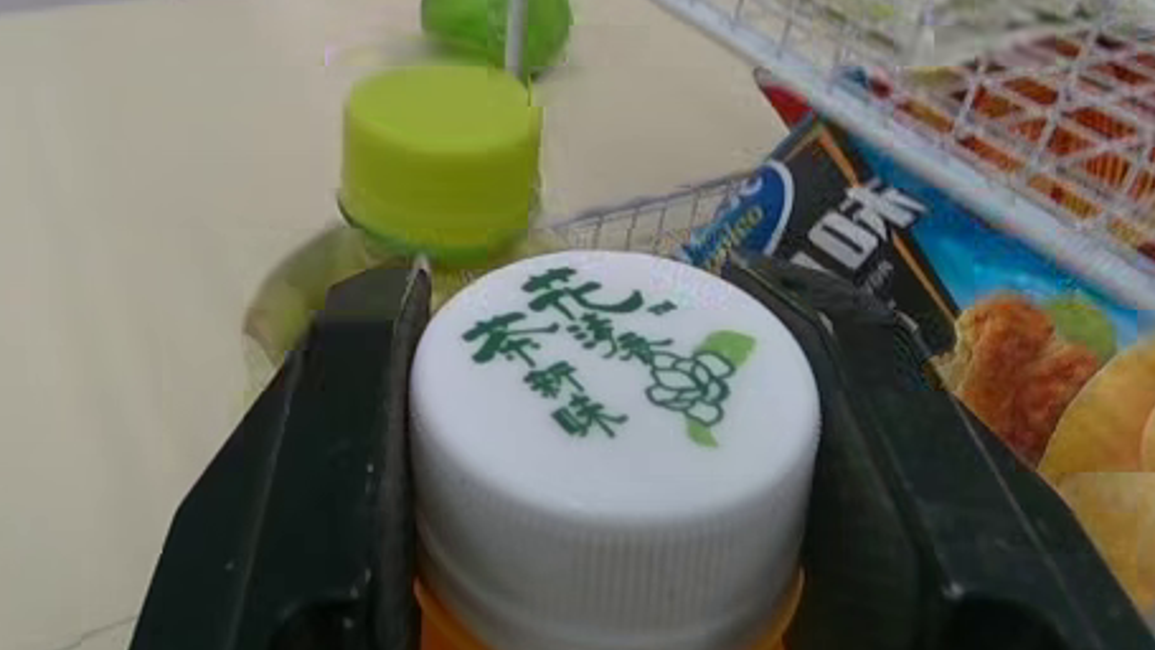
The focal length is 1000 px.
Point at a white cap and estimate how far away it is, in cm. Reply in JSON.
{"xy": [615, 410], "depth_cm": 7.2}
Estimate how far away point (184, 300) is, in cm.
34.2
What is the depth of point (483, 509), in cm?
6.8
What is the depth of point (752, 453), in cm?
6.8
